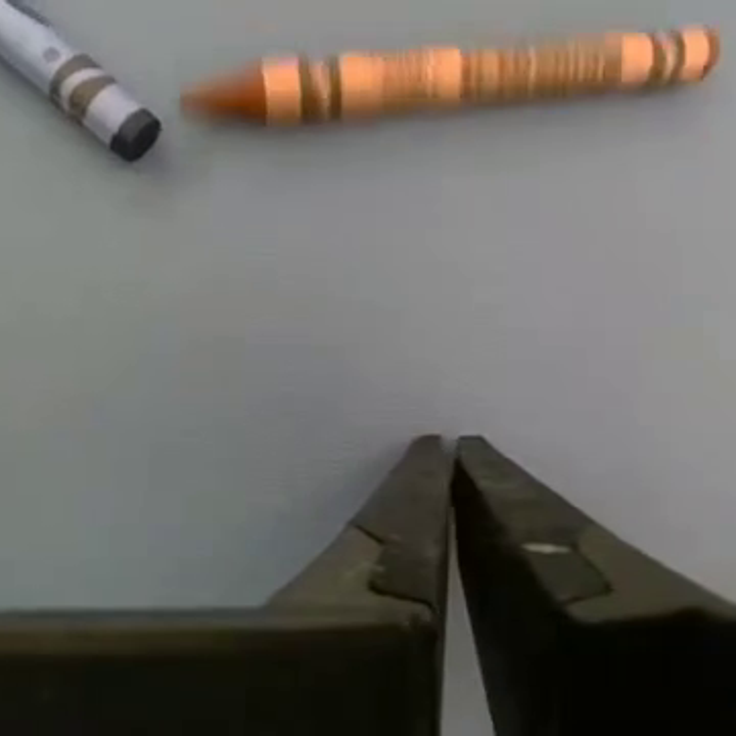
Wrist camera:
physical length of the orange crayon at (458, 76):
89 mm
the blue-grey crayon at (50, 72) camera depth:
93 mm
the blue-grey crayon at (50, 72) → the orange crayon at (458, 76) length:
60 mm
